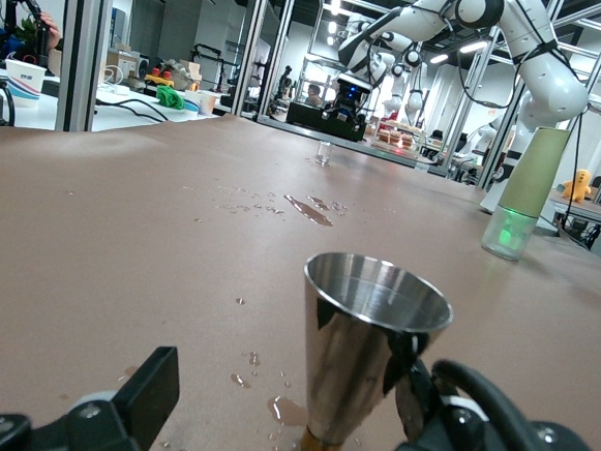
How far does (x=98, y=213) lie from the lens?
41.6 cm

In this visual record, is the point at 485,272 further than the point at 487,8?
No

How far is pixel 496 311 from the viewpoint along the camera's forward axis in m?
0.456

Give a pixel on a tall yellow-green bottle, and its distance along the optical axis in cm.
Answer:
(523,189), 68.3 cm

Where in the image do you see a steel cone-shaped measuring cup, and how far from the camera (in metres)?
[366,346], 0.122 metres

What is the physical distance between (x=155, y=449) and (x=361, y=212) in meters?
0.592

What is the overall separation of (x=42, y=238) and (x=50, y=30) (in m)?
1.508

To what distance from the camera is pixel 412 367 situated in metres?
0.134

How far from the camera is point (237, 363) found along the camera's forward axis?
256mm

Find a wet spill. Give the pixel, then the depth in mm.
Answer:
(309,211), 645 mm

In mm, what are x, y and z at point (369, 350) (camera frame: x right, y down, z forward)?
(21, 38, 123)

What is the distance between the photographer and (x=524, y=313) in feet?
1.551

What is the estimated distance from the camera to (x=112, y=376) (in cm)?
22.0

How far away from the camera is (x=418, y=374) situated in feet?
0.426

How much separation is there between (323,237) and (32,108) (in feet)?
2.468

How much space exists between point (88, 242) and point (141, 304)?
10.5 cm

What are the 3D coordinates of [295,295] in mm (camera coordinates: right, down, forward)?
(-4, 63, 365)

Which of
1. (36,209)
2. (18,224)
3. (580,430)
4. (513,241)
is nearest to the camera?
(580,430)

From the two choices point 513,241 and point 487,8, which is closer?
point 513,241

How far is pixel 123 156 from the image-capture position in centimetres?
65.0
